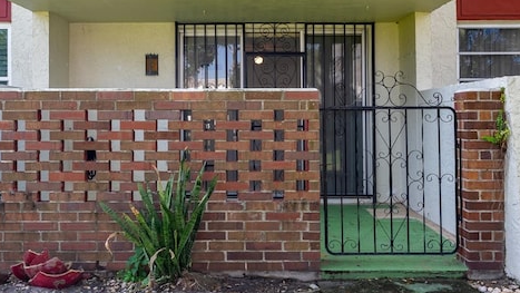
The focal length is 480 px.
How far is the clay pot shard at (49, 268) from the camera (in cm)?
410.2
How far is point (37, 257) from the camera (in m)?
4.188
